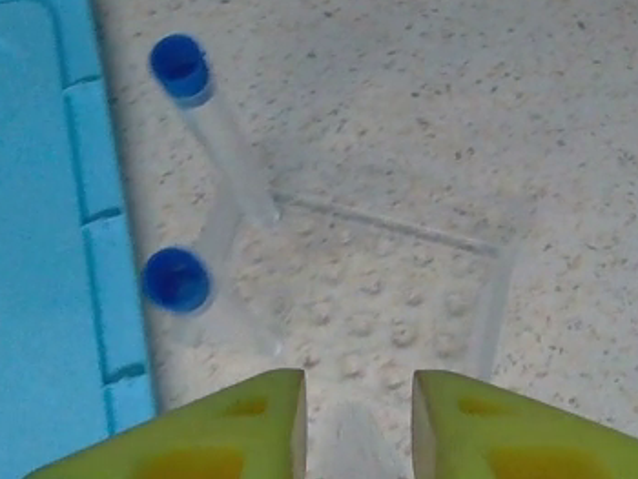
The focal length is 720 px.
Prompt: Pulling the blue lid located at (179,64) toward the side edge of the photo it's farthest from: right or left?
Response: Right.

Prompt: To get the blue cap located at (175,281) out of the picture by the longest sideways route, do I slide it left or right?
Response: Right.

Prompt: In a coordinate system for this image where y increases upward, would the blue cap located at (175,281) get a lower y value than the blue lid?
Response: Yes.

